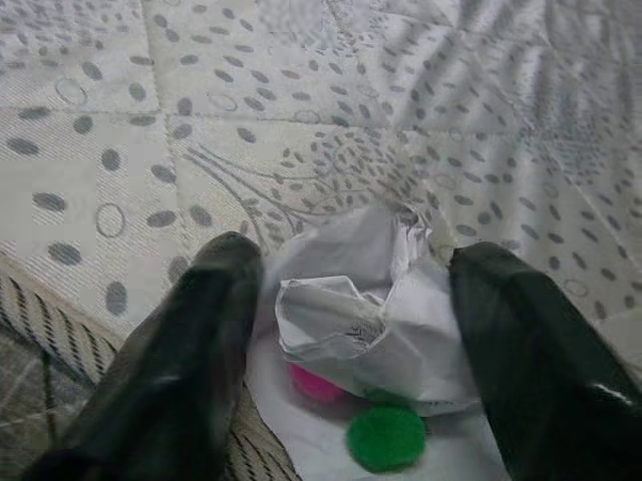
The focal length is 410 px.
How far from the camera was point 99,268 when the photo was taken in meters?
0.10

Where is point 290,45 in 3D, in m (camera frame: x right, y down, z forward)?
(-0.013, -0.090, 0.191)

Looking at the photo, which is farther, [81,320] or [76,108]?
[76,108]

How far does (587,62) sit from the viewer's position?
328mm

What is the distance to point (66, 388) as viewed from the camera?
0.09 meters

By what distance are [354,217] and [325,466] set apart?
0.197ft

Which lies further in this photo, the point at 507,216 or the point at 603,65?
the point at 603,65

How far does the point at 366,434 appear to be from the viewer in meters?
0.09

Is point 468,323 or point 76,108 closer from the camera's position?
point 468,323

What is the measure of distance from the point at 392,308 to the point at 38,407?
0.08 metres

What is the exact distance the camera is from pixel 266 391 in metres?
0.10

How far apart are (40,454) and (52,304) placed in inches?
1.31

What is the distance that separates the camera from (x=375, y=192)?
15.5cm

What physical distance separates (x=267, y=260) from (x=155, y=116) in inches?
2.60

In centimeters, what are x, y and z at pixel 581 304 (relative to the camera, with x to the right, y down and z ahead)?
(10.4, 2.6, 16.1)

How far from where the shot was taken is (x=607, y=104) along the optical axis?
0.956 ft

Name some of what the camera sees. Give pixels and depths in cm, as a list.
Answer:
- green pom-pom [386,437]: 9.1 cm
- crumpled white paper [371,312]: 8.6 cm

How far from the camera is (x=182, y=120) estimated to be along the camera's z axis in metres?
0.14
